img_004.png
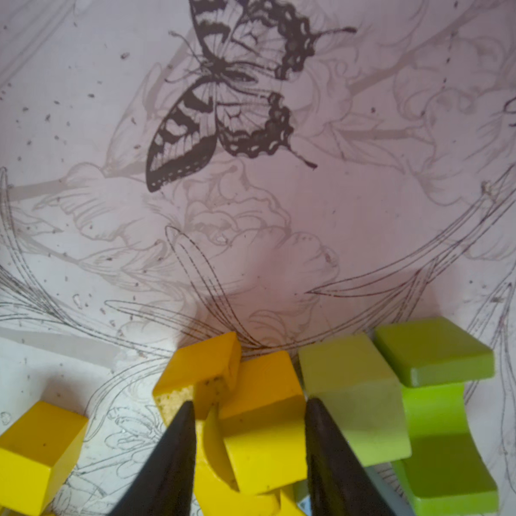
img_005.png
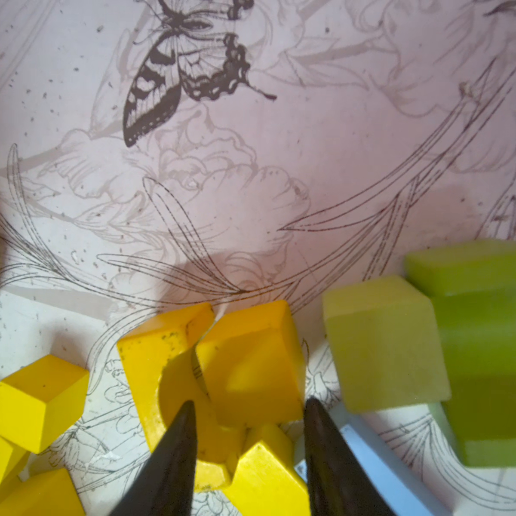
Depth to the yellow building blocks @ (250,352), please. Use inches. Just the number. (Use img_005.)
3.6
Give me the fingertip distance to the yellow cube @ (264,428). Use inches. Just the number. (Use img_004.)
0.2
